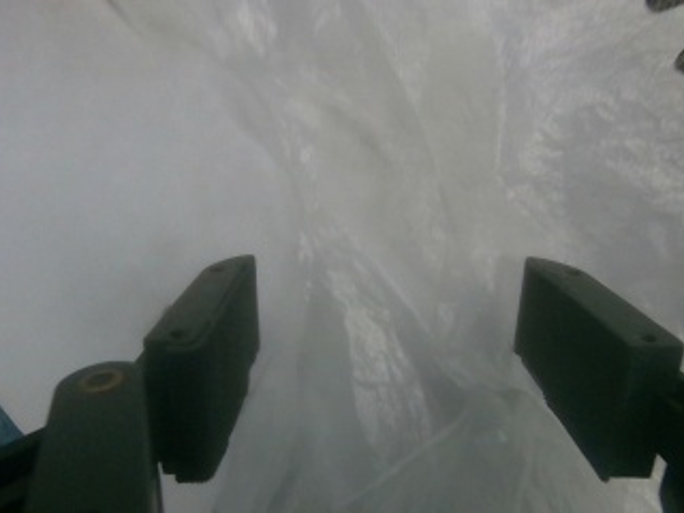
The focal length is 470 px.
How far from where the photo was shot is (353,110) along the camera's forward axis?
0.135m

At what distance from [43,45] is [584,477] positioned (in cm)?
18.5

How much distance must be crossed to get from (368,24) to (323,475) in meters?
0.124

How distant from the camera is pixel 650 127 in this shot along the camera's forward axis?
13.4 cm

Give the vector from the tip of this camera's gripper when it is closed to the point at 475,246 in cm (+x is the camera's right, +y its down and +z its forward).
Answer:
(2.4, -0.9, 0.5)

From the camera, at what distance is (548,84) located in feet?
0.450

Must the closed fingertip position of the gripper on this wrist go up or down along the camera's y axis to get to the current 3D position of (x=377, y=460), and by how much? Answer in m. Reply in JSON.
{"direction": "down", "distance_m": 0.035}

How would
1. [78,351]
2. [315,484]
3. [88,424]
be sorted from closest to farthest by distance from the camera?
[88,424], [315,484], [78,351]

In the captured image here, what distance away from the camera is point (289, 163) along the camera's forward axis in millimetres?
133

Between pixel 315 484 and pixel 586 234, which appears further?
pixel 586 234

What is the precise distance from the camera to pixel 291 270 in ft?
0.351

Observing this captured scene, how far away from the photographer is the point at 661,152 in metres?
0.133

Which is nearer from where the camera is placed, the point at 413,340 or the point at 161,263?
the point at 413,340

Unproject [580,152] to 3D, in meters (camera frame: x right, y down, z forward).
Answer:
(0.069, -0.030, 0.133)

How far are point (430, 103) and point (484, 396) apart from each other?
0.084 metres

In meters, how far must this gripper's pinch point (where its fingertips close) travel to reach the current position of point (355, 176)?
0.036

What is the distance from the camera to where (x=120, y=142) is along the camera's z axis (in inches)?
5.34

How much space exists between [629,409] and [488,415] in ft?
0.107

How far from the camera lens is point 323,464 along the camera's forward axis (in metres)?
0.094

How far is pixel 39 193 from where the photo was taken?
0.436ft

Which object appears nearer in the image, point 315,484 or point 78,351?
point 315,484

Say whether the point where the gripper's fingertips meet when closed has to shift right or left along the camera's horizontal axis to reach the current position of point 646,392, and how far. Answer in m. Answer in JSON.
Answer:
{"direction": "right", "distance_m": 0.035}

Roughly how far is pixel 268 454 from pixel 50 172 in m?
0.102

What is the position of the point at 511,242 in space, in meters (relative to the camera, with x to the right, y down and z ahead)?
(0.044, -0.004, 0.121)

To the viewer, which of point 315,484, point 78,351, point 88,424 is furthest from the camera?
point 78,351

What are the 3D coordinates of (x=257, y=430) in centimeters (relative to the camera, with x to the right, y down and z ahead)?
(-1.8, 3.7, 9.8)

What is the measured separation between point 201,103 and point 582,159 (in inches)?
4.41
